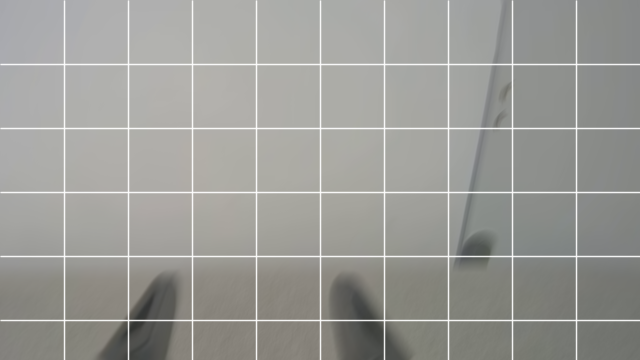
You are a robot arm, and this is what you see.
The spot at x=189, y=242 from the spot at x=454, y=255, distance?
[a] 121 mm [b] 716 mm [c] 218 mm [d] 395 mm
[d] 395 mm
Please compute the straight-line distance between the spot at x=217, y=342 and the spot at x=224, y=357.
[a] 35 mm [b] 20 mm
[b] 20 mm
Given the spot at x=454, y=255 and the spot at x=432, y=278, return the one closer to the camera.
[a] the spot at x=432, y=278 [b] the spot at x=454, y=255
[a] the spot at x=432, y=278
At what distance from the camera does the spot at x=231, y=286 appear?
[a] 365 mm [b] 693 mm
[a] 365 mm
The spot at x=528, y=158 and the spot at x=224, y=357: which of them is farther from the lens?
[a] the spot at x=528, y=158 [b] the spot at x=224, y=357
[a] the spot at x=528, y=158
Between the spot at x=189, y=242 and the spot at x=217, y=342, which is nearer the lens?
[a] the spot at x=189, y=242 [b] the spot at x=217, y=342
[b] the spot at x=217, y=342
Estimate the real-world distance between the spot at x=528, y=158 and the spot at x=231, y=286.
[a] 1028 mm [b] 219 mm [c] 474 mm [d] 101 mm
[c] 474 mm
